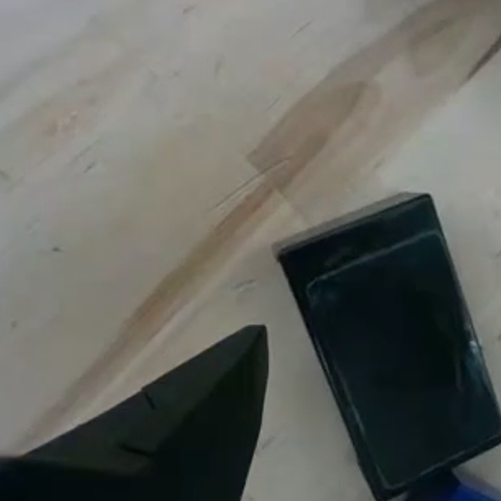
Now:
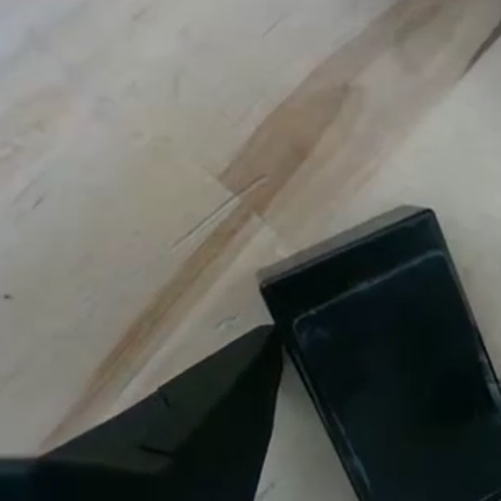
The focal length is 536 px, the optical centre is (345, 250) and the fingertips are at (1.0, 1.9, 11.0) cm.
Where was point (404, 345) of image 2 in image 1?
[401, 310]
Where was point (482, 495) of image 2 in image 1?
[463, 448]
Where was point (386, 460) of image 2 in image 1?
[380, 410]
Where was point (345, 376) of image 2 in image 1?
[348, 336]
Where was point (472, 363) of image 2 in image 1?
[458, 330]
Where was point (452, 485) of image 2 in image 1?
[437, 437]
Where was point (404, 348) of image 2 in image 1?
[400, 313]
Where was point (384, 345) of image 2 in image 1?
[383, 309]
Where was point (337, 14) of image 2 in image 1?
[358, 20]
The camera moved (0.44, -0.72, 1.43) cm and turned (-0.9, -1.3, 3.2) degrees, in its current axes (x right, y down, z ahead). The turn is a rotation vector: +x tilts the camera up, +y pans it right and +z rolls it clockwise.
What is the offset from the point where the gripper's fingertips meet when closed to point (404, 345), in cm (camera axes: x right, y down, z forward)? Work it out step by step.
Same point in image 1: (401, 310)
Lens distortion: small
Without the rotation = (401, 310) rotated by (0.9, 1.3, -3.2) degrees = (416, 298)
Parallax in y = 298 - 345 = -47 px
Pixels from centre = 298 - 250 = 48 px
Depth = (focal length × move down - pixels from centre × move ahead) / parallax = (536 × (-0.72) - 48 × 1.43) / (-47) = (-385.92 - 68.64) / (-47) = -454.56 / (-47) = 9.7 cm
Right of the camera = (x - centre x) × depth / focal length = (404 - 345) × 9.7 / 536 = 1.1 cm
Down from the camera = (y - centre y) × depth / focal length = (345 - 250) × 9.7 / 536 = 1.7 cm
From the fingertips = (right, down, depth) - fingertips = (1.1, 1.7, 9.7) - (1.0, 1.9, 11.0) = (0.1, -0.2, -1.3) cm
Between the fingers? yes
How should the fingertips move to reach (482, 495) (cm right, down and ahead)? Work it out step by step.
Same point in image 1: (463, 448)
Lens distortion: small
Without the rotation = (463, 448) rotated by (0.9, 1.3, -3.2) degrees = (486, 432)
Parallax in y = 432 - 495 = -63 px
Pixels from centre = 432 - 250 = 182 px
Depth = (focal length × move down - pixels from centre × move ahead) / parallax = (536 × (-0.72) - 182 × 1.43) / (-63) = (-385.92 - 260.26) / (-63) = -646.18 / (-63) = 10.3 cm
Right of the camera = (x - centre x) × depth / focal length = (482 - 345) × 10.3 / 536 = 2.6 cm
Down from the camera = (y - centre y) × depth / focal length = (495 - 250) × 10.3 / 536 = 4.7 cm
From the fingertips = (right, down, depth) - fingertips = (2.6, 4.7, 10.3) - (1.0, 1.9, 11.0) = (1.6, 2.8, -0.7) cm
Between the fingers? no
